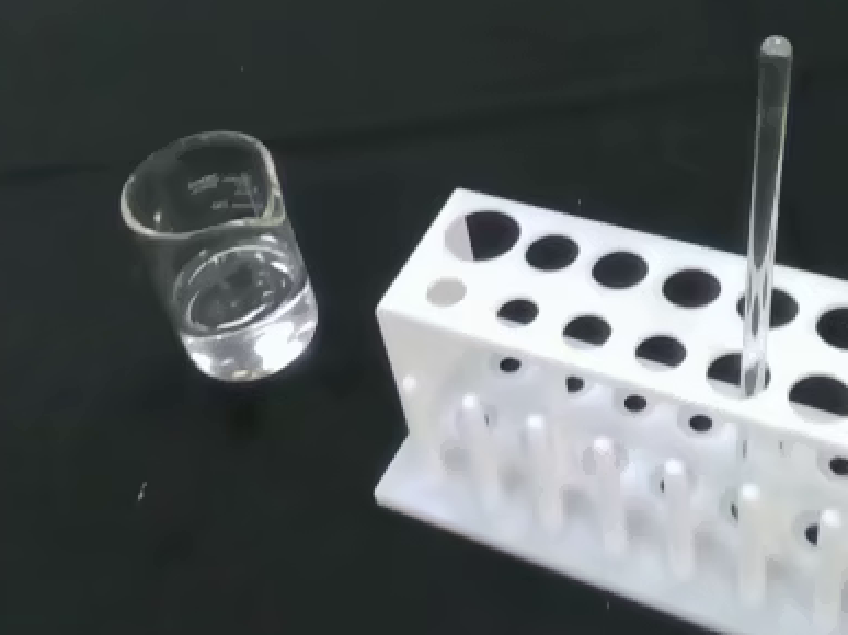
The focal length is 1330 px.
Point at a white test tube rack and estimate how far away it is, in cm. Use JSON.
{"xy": [575, 410], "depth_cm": 51.0}
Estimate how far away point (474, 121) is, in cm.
73.4
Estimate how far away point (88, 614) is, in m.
0.540
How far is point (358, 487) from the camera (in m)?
0.564
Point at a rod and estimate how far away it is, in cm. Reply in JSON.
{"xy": [774, 53], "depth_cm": 34.9}
